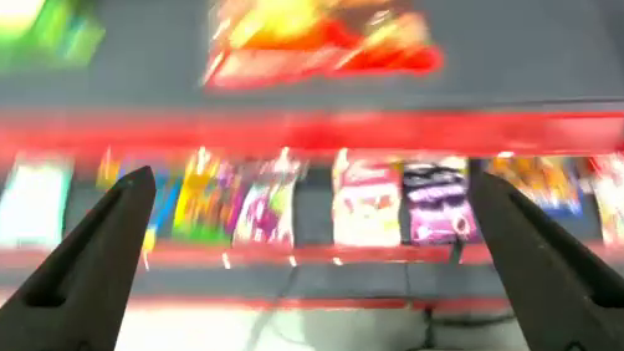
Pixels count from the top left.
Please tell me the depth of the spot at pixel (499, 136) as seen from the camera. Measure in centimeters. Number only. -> 33.1
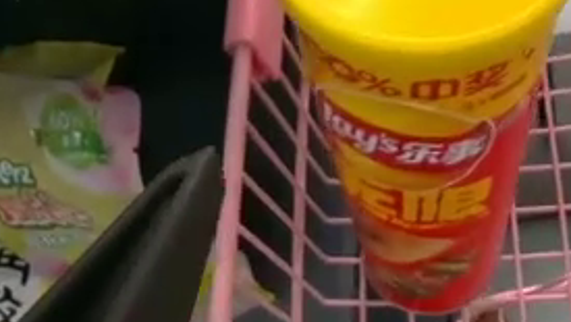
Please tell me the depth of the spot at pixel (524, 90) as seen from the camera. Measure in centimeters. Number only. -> 16.4
